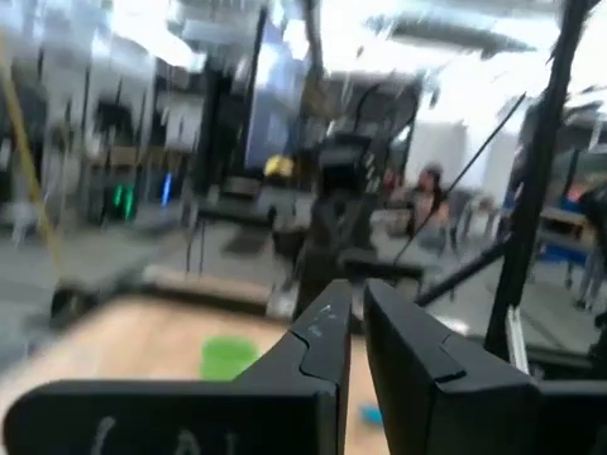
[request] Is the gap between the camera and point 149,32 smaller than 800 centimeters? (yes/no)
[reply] Yes.
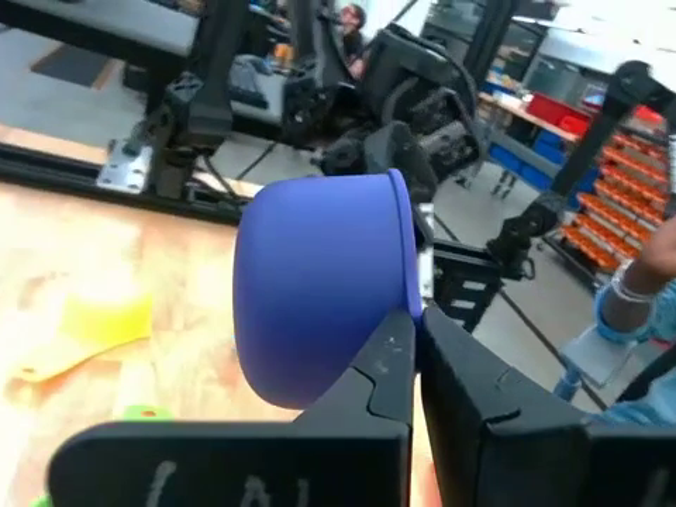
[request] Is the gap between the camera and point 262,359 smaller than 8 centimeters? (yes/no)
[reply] No.
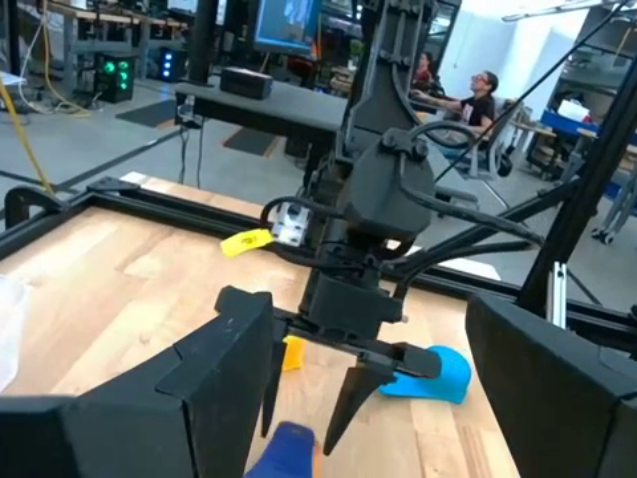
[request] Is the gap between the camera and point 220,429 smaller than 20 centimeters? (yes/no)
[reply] Yes.
